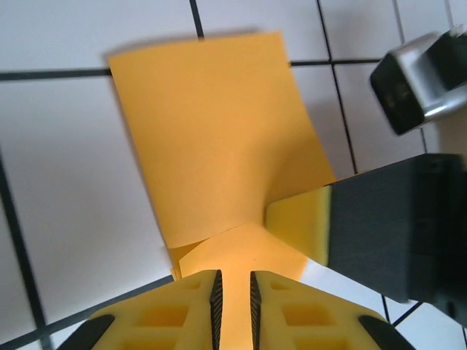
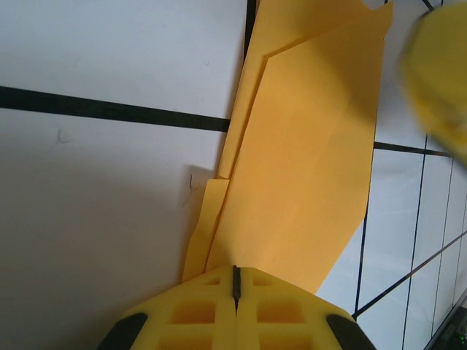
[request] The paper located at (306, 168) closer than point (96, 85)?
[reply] no
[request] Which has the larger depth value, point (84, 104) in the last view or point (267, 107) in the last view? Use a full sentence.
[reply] In terms of distance to the camera, between point (84, 104) in the last view and point (267, 107) in the last view the larger belongs to point (267, 107) in the last view.
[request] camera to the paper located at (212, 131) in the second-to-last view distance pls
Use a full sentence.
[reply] The distance from the camera to the paper located at (212, 131) in the second-to-last view is 151 mm.
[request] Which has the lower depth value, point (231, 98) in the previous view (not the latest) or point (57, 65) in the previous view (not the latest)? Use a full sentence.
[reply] Checking point (231, 98) in the previous view (not the latest) against point (57, 65) in the previous view (not the latest), the one with less depth is point (57, 65) in the previous view (not the latest).
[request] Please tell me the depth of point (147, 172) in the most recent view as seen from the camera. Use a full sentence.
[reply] In camera coordinates, point (147, 172) in the most recent view has a depth of 73 mm.
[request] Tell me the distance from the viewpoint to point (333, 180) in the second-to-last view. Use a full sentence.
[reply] Relative to the camera, point (333, 180) in the second-to-last view sits at a depth of 197 mm.
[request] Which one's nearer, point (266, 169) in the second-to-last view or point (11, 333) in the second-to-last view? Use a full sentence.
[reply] Of point (11, 333) in the second-to-last view and point (266, 169) in the second-to-last view, the one nearer the lens is point (11, 333) in the second-to-last view.
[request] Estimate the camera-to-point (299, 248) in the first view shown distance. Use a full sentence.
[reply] Measured from the camera, point (299, 248) in the first view shown is 135 mm away.
